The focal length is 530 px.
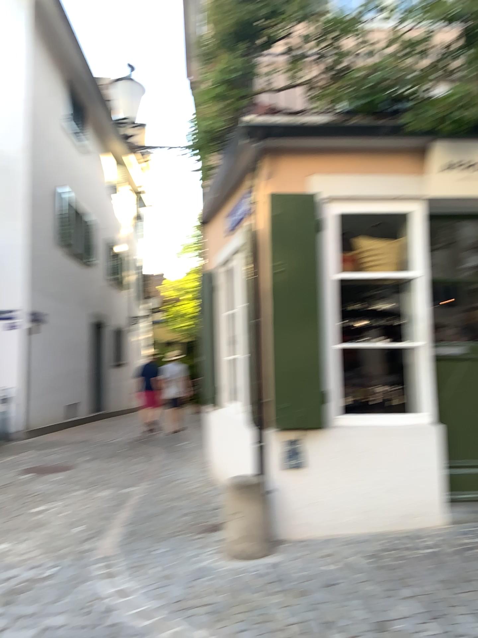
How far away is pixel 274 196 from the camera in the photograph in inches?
152

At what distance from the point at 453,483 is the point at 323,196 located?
8.09 ft

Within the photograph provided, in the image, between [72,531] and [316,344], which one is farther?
[72,531]

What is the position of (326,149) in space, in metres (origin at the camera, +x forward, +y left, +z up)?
(3.93, -0.65, 1.20)

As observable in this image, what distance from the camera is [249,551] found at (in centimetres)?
331

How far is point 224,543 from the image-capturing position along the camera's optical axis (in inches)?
135

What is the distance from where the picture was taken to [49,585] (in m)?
3.15

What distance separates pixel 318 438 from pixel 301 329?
0.79 m

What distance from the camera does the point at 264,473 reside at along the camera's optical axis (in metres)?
3.78

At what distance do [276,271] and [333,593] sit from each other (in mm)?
2028

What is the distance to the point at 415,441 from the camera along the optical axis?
3768 mm

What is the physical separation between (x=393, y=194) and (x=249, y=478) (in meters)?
2.31

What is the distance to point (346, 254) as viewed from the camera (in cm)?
407

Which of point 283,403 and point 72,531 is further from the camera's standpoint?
point 72,531

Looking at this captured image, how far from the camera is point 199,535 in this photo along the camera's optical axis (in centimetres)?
381

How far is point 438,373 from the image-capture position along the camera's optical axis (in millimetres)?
4172

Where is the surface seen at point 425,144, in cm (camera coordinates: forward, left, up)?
(390, -138, 123)

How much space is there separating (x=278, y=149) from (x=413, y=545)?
9.49ft

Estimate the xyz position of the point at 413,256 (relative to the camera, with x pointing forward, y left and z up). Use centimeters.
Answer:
(396, -131, 41)

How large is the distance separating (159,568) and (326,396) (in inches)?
61.0
